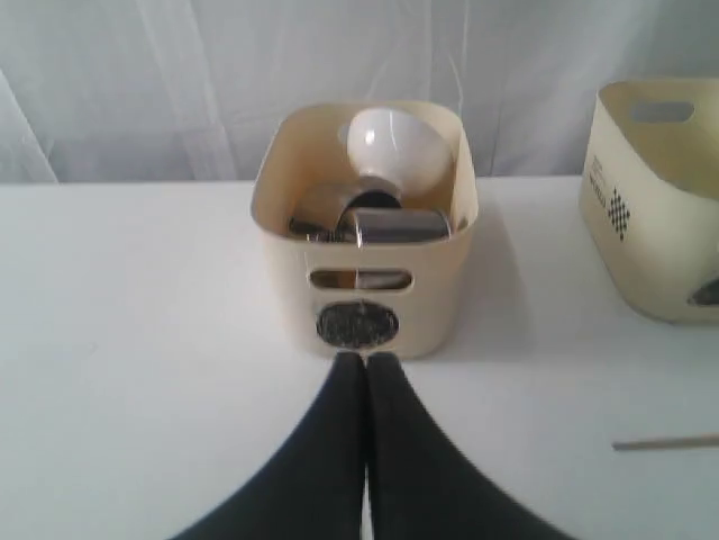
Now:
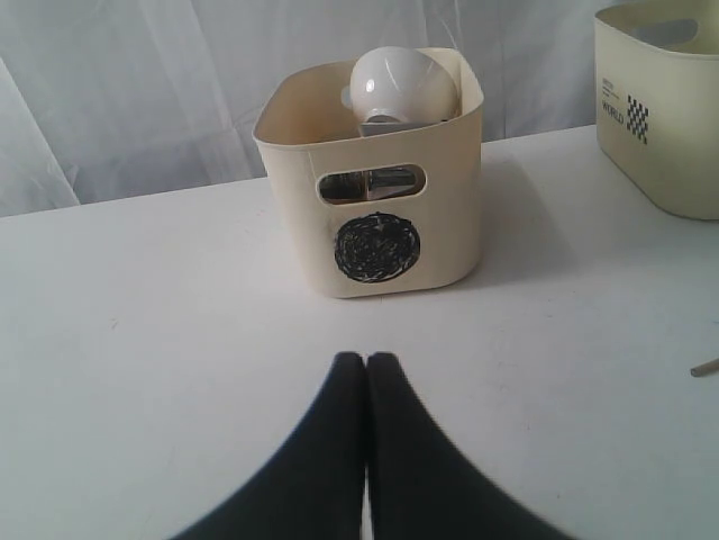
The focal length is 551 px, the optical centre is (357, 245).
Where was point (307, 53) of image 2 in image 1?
[306, 64]
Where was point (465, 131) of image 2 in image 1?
[458, 247]
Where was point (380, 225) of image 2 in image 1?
[363, 309]
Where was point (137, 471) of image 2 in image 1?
out of view
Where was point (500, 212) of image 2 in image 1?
[477, 274]
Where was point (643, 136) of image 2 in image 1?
[620, 232]
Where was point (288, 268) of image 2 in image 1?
[267, 310]
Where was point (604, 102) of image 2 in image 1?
[591, 176]
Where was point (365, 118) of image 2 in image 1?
[360, 173]
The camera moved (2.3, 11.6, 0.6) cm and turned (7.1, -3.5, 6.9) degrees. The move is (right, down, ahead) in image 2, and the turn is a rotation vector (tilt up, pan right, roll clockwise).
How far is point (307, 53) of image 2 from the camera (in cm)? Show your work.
Match in image 1: (306, 64)
Lens distortion: small
Corrected for the turn = (306, 64) rotated by (-7.1, 3.5, -6.9) degrees = (324, 143)
Shift in y = 143 − 53 = 90 px
Pixels from centre = 143 − 245 = -102 px
Depth = (focal length × move down − pixels from centre × move ahead) ÷ shift = (551 × 11.6 − (-102) × 0.6) ÷ 90 = (6391.6 − (-61.2)) ÷ 90 = 6452.8 ÷ 90 = 71.7 cm
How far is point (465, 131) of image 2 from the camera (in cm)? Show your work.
Match in image 1: (458, 247)
Lens distortion: small
Corrected for the turn = (458, 247) rotated by (-7.1, 3.5, -6.9) degrees = (498, 301)
Shift in y = 301 − 131 = 170 px
Pixels from centre = 301 − 245 = 56 px
Depth = (focal length × move down − pixels from centre × move ahead) ÷ shift = (551 × 11.6 − 56 × 0.6) ÷ 170 = (6391.6 − 33.6) ÷ 170 = 6358 ÷ 170 = 37.4 cm
